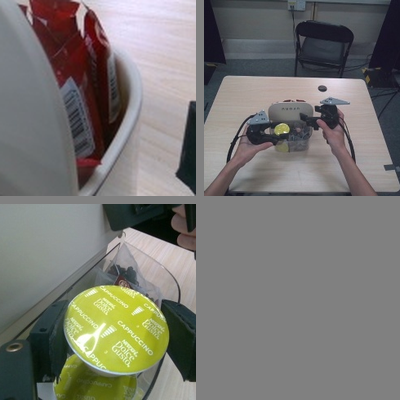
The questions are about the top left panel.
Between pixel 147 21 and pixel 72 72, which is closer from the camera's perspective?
pixel 72 72

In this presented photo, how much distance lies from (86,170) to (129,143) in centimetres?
2.2

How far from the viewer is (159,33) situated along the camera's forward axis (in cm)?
36.5

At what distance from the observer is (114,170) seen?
0.354 feet

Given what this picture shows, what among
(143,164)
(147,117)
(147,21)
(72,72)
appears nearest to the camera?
(72,72)

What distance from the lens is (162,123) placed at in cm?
28.5

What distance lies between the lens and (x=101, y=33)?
117mm

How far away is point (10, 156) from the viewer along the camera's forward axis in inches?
3.27

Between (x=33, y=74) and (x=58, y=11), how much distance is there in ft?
0.228

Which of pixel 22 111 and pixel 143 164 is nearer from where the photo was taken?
pixel 22 111

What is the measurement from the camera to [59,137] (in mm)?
68

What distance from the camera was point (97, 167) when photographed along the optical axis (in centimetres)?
10.1

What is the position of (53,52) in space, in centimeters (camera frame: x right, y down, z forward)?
(-1.4, -1.5, 10.8)

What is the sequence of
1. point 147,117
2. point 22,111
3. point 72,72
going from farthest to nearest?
1. point 147,117
2. point 72,72
3. point 22,111

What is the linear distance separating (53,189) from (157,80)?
25.0 centimetres

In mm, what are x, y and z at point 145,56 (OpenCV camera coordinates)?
(43, -40, 342)

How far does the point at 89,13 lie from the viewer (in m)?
0.121

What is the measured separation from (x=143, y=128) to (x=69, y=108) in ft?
0.589

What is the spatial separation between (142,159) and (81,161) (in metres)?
0.173

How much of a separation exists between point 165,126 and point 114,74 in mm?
168

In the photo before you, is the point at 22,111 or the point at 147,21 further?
the point at 147,21

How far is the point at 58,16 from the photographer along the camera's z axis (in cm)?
12.5

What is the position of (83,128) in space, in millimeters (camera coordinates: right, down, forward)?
(-5, 10, 118)
